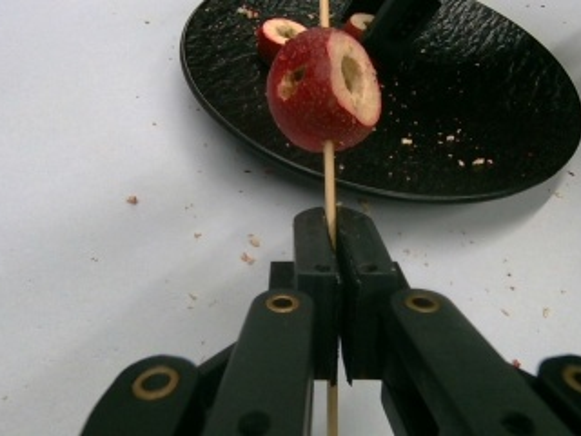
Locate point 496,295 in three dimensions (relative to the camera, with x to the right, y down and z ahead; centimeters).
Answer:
(8.0, 3.0, 15.3)

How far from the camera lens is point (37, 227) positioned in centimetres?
14.9

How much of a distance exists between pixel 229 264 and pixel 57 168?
0.089 metres

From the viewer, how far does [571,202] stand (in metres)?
0.188

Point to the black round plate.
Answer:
(485, 118)

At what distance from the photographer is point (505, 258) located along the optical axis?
0.163 meters

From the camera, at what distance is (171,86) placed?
0.209m

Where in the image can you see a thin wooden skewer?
(327,173)

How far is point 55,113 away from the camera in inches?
7.39

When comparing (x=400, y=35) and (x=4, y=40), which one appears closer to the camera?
(x=400, y=35)

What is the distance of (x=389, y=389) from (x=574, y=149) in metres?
0.163

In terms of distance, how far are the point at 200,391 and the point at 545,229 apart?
0.174 meters

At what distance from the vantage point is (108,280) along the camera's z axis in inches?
5.49

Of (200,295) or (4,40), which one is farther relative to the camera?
(4,40)

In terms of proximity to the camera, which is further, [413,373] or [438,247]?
[438,247]

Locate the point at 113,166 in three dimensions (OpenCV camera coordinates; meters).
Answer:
(-0.077, -0.023, 0.171)

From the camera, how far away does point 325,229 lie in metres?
0.094

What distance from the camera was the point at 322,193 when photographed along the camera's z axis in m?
0.175
